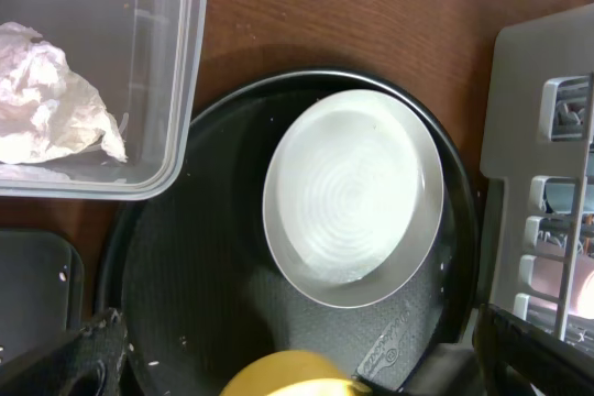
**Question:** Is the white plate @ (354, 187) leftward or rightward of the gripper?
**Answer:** right

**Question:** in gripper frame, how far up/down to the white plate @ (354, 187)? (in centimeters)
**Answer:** down 6.3

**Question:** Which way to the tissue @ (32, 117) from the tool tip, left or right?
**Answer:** left

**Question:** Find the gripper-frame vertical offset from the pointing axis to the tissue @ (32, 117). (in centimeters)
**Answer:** up 3.4

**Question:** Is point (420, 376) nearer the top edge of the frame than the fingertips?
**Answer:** no

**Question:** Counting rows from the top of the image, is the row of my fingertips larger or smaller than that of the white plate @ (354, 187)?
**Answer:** larger

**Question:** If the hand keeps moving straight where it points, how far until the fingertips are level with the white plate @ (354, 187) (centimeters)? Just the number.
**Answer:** 23.1

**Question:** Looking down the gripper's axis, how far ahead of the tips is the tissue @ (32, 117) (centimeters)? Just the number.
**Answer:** 9.6

